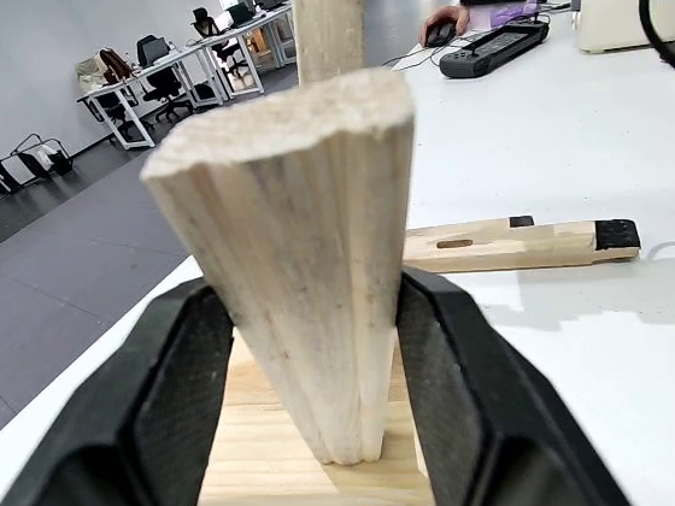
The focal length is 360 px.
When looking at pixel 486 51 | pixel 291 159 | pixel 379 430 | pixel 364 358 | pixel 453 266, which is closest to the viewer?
pixel 291 159

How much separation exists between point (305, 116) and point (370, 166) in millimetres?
15

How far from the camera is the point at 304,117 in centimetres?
6.6

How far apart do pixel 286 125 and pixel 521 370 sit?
0.188 feet

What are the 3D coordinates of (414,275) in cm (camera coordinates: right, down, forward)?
(1.7, 0.5, 8.3)

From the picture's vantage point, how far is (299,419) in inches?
5.27

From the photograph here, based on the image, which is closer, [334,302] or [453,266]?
[334,302]

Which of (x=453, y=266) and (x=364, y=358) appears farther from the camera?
(x=453, y=266)

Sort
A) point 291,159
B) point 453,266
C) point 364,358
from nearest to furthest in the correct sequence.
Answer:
point 291,159
point 364,358
point 453,266

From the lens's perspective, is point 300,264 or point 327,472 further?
point 327,472

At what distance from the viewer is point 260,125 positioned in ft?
0.217

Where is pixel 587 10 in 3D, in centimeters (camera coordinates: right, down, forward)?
(39.2, -37.9, 58.7)

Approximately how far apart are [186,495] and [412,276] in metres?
0.063

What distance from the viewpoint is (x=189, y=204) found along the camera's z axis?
0.217 ft

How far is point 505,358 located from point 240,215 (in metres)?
0.052

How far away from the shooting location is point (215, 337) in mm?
79

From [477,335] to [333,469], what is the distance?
179mm

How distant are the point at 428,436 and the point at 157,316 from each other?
0.187ft

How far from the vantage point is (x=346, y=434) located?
148 mm

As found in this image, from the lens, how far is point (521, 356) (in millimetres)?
61

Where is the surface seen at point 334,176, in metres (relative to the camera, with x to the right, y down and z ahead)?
(-0.001, -0.013, 0.065)

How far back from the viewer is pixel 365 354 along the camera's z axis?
3.93 inches

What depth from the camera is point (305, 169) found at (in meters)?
0.063
